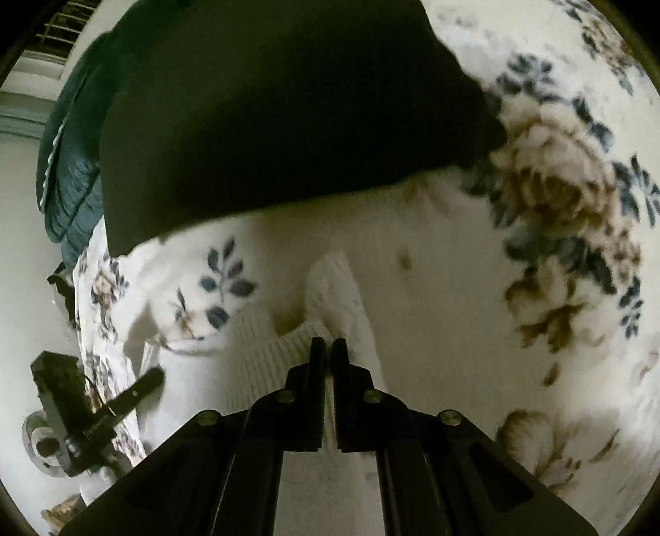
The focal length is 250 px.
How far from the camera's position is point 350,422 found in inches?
2.72

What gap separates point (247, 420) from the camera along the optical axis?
65mm

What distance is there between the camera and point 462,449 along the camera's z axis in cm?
4.9

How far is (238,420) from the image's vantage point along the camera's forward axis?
6.9 cm

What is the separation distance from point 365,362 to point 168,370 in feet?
0.534

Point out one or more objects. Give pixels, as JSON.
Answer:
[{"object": "teal quilted cushion", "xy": [70, 185]}, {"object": "dark folded cloth", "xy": [280, 115]}, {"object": "blanket", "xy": [453, 309]}]

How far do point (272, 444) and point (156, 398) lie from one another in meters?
0.197

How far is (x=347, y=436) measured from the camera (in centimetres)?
6.4

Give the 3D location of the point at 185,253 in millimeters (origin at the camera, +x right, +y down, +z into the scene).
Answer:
(-129, -23, 202)

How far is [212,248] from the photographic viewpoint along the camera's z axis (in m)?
0.185

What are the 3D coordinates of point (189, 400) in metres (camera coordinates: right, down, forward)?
(-0.105, 0.092, 0.154)

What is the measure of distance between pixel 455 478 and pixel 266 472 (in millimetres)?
46

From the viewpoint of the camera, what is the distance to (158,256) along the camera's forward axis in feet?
0.741

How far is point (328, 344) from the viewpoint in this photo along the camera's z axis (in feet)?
0.368
